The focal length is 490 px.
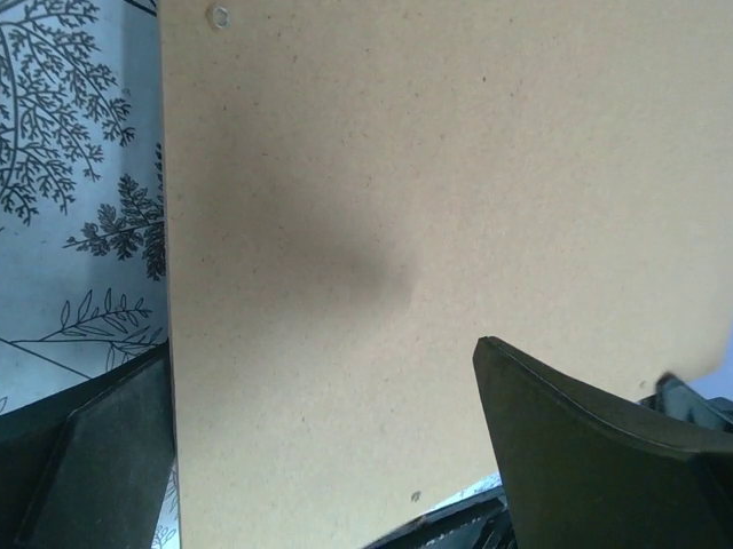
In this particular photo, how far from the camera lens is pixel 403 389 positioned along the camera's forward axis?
193 mm

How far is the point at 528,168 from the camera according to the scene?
0.649 ft

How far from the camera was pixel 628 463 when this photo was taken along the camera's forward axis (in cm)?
7.2

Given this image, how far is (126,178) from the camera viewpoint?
0.116 metres

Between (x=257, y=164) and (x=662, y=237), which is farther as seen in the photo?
(x=662, y=237)

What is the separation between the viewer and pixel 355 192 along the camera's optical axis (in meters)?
0.154

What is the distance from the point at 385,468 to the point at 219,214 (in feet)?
0.419

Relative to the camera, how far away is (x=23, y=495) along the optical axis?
66 mm

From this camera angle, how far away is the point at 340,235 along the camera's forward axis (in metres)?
0.156

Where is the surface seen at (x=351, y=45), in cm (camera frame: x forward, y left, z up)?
(13.7, 0.4, 6.4)

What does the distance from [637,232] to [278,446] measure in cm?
22.2

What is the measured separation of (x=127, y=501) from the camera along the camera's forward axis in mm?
99

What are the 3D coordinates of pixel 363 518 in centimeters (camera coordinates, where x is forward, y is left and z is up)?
(20.2, 0.1, -10.1)

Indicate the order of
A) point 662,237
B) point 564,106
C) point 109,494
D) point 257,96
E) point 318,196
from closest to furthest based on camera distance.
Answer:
point 109,494 < point 257,96 < point 318,196 < point 564,106 < point 662,237

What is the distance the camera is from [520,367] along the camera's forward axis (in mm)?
115

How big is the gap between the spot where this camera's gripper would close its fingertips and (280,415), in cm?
3.7

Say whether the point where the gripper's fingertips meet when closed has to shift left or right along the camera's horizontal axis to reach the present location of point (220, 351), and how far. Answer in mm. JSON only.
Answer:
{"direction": "left", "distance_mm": 34}

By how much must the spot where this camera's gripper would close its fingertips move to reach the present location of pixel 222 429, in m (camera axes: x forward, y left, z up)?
(0.002, 0.036, -0.028)

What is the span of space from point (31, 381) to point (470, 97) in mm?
156

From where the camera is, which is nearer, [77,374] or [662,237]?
[77,374]

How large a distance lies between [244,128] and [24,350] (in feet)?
0.254

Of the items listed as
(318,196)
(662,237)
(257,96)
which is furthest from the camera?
(662,237)

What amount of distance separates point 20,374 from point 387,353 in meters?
0.114

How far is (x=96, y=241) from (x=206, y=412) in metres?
0.059

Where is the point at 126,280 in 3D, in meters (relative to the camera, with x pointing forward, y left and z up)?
(0.127, 0.063, -0.002)

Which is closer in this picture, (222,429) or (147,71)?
(147,71)

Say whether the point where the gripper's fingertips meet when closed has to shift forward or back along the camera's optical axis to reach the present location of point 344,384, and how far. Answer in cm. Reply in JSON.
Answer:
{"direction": "forward", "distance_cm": 2.7}
